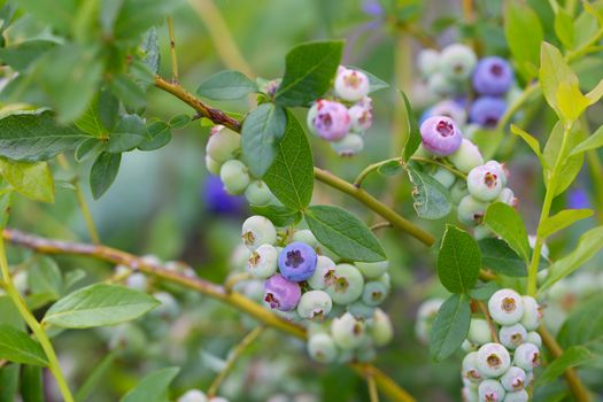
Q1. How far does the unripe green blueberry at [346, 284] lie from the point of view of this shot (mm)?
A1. 383 mm

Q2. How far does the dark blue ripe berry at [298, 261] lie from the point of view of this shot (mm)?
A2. 351 mm

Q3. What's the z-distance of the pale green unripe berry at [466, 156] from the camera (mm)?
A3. 374 mm

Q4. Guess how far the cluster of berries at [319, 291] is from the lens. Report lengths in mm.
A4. 359 mm

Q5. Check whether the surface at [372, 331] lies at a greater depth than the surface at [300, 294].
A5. Yes

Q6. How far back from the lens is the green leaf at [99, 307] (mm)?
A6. 385 mm

